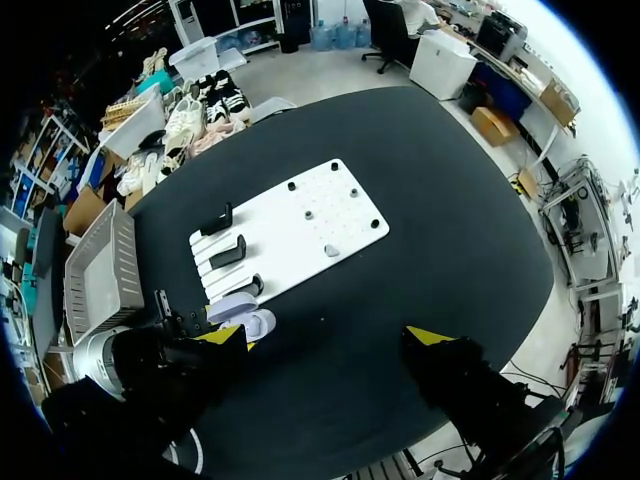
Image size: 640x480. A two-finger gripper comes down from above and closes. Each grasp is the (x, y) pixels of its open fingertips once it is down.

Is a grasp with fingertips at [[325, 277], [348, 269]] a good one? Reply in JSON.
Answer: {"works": false, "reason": "misses"}

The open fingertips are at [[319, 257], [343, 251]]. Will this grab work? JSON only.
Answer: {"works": true}

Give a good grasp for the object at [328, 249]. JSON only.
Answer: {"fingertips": [[316, 252], [346, 255]]}

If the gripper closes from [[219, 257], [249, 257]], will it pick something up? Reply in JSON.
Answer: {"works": false, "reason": "too_narrow"}

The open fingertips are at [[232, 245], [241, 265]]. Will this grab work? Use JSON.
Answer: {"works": true}

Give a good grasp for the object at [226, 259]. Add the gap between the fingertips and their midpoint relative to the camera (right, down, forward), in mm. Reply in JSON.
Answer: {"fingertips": [[228, 246], [239, 269]], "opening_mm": 42, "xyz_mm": [-135, 10, 296]}

